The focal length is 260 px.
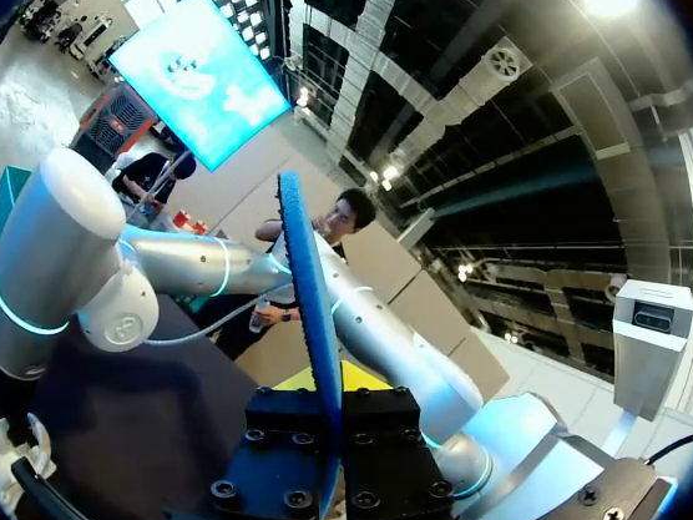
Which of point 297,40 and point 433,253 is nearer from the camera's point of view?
point 297,40

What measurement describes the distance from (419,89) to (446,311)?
13.929 feet

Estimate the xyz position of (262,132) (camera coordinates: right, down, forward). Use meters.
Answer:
(-0.827, -1.268, 2.313)

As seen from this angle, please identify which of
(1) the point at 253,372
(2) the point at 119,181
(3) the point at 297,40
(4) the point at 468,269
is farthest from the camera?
(4) the point at 468,269

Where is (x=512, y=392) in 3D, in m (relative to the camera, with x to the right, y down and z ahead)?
(1.599, 1.250, 1.913)

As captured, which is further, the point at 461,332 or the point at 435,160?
the point at 435,160

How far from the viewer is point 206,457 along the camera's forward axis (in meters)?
0.428

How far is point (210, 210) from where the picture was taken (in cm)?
217.3

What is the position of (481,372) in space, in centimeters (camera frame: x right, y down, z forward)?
(127.3, 104.3, 207.4)

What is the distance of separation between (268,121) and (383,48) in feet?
13.672

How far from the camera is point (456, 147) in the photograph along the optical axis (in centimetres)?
532.2

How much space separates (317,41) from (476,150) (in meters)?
4.840

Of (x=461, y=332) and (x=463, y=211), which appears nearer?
(x=461, y=332)

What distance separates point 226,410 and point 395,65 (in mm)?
5511

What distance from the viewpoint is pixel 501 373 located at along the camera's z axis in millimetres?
2089

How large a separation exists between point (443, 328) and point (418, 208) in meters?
6.789

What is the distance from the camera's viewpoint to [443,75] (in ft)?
12.642

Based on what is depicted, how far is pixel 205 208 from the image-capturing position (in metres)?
2.172

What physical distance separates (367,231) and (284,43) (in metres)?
7.542

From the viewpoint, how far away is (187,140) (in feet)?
3.870

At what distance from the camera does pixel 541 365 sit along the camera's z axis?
74.94 inches

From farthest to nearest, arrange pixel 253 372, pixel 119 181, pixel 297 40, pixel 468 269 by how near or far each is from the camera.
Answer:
pixel 468 269
pixel 297 40
pixel 253 372
pixel 119 181

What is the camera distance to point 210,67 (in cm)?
101.0
